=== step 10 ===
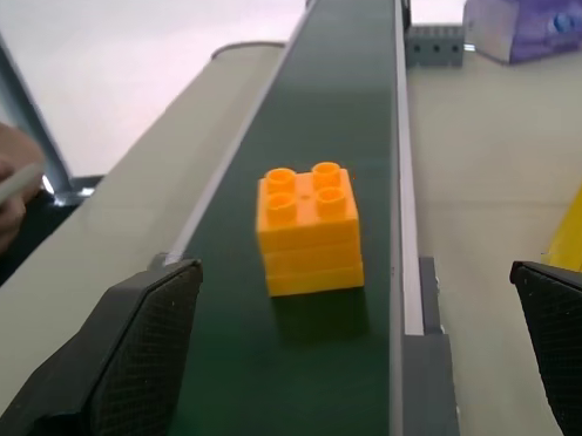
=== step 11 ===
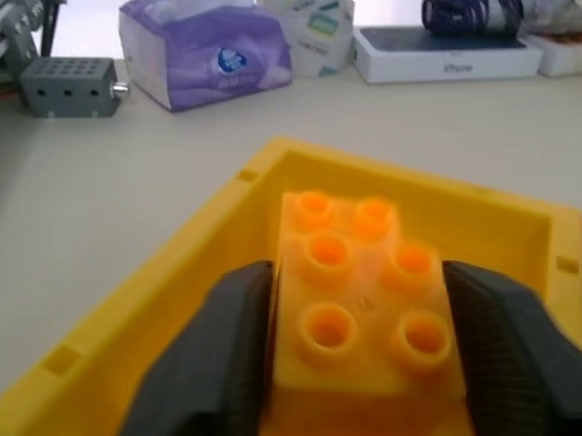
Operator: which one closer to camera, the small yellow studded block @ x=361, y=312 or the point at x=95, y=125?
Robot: small yellow studded block @ x=361, y=312
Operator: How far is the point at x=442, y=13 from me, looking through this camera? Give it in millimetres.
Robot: 460
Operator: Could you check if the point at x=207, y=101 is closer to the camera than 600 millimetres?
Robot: Yes
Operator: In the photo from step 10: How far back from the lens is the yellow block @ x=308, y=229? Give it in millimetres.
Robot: 145
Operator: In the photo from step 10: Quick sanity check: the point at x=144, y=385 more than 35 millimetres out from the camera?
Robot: Yes
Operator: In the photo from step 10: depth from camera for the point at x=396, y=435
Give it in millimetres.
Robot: 113
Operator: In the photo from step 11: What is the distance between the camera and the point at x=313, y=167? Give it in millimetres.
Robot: 183
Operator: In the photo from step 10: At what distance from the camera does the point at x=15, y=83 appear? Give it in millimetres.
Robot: 976
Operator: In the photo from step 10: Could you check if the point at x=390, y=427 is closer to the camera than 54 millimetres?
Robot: No
